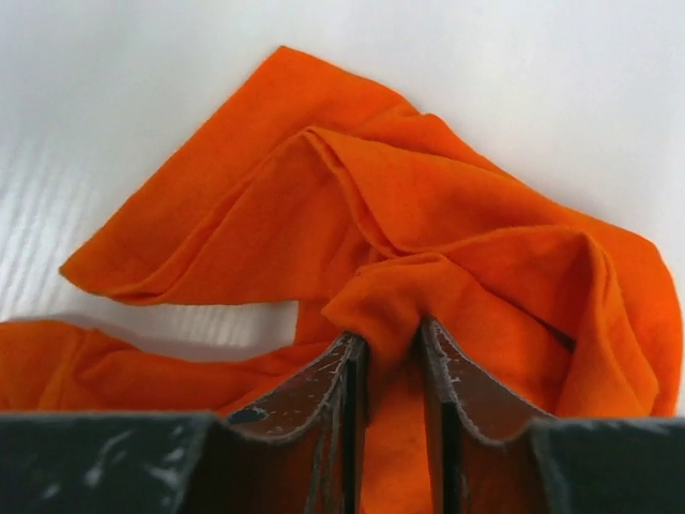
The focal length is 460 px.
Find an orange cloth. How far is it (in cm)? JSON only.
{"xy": [323, 202], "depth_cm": 16.6}
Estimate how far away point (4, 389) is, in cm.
14.8
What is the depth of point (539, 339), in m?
0.171
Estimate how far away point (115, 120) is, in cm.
16.7
